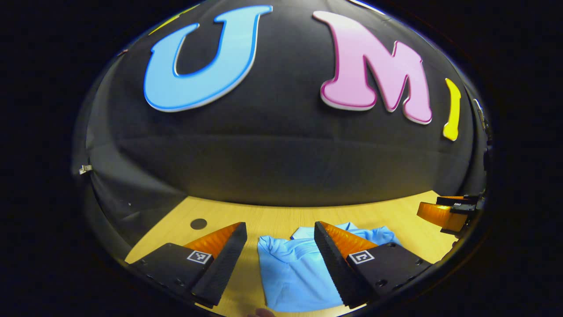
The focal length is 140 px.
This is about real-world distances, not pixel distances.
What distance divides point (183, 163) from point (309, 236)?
0.38m

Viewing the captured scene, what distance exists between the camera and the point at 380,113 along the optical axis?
0.731 feet

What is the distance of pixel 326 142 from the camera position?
0.27 m

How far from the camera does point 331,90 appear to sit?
8.00 inches

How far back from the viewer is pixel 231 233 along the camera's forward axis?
4.28 inches

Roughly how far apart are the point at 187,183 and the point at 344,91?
0.47 metres

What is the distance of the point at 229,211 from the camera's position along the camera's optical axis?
15.40 inches

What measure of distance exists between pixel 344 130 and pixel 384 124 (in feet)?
0.33

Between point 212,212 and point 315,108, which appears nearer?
point 315,108

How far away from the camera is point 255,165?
11.78 inches

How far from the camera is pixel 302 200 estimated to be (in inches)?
14.61

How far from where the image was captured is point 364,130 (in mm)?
248

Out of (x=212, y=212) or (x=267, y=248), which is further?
(x=212, y=212)

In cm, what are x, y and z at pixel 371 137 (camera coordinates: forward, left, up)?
(25.2, -19.4, 5.7)

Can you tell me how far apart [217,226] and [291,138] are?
1.072 feet

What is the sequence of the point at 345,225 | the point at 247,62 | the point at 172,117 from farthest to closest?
the point at 345,225, the point at 172,117, the point at 247,62

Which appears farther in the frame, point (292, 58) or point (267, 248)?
point (267, 248)

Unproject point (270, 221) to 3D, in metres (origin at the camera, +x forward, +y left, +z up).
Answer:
(0.359, 0.028, -0.190)

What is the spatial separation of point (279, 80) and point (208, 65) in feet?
0.45

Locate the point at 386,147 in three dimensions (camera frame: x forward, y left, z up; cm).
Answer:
(25.9, -24.8, 3.5)

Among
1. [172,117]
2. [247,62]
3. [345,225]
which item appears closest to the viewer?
[247,62]

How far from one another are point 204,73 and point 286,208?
44.5cm

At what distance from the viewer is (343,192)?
0.34 metres
